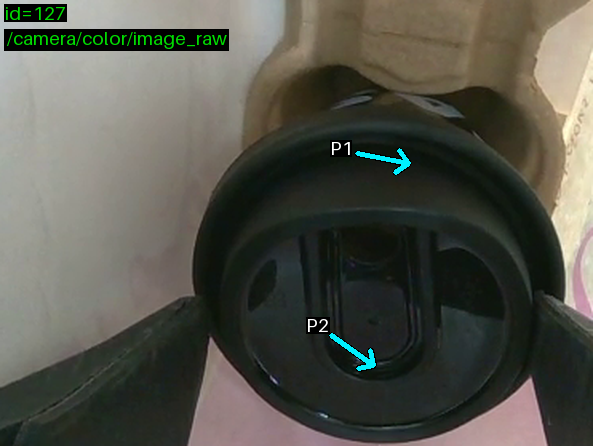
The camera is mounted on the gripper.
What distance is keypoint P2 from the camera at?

13.5 cm

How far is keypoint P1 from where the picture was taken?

12.4 cm

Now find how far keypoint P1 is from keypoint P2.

4.4 cm

